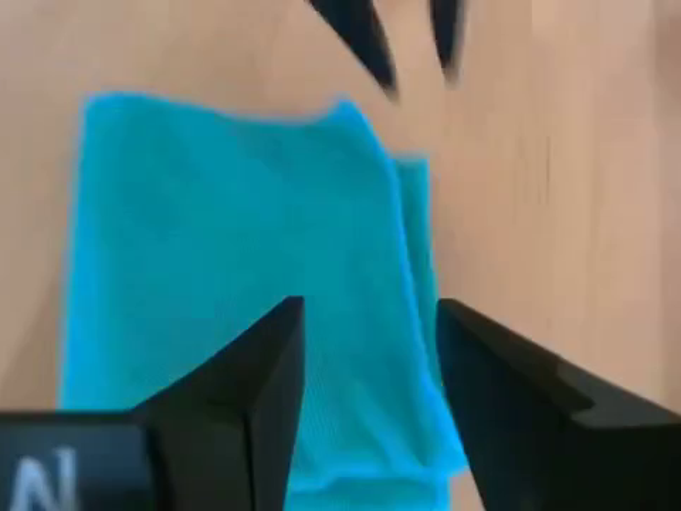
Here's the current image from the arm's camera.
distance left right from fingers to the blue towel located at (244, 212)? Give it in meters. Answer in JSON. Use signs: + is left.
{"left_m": 0.05}
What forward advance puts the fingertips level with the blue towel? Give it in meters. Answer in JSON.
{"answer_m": 0.10}
